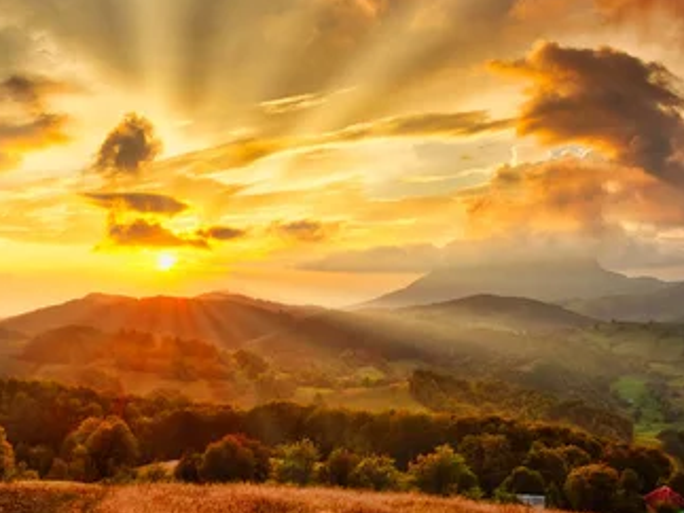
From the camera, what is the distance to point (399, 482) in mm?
78038

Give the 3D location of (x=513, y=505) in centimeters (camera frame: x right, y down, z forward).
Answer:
(626, 956, 2825)

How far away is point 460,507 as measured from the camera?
81.5 ft

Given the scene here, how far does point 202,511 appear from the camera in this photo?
56.0 ft

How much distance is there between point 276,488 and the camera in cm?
2780

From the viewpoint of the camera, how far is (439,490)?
8359cm

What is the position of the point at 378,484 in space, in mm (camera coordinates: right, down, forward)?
(2961, 23225, 72100)

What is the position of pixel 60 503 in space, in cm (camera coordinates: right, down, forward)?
(-753, 661, 1734)

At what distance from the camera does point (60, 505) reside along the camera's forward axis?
55.7ft

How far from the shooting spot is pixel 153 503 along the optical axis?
18.0 meters

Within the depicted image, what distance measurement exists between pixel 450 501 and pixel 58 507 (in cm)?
1594

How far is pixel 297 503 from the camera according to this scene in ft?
66.9

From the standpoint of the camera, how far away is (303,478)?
2810 inches
